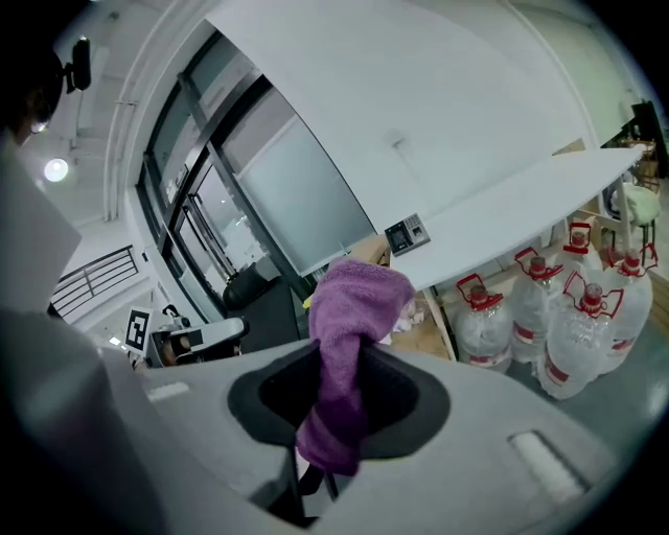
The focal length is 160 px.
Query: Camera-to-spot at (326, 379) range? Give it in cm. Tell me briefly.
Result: The depth at the spot at (326, 379) is 9.0 centimeters.
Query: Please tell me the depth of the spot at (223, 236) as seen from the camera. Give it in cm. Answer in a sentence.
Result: The z-distance from the camera to the spot at (223, 236) is 168.6 centimeters.
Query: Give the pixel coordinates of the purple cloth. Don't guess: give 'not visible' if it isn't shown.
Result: (350, 312)
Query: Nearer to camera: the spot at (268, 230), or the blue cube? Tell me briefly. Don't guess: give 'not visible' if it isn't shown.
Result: not visible
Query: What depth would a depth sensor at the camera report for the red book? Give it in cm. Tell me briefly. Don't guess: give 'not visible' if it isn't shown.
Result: not visible
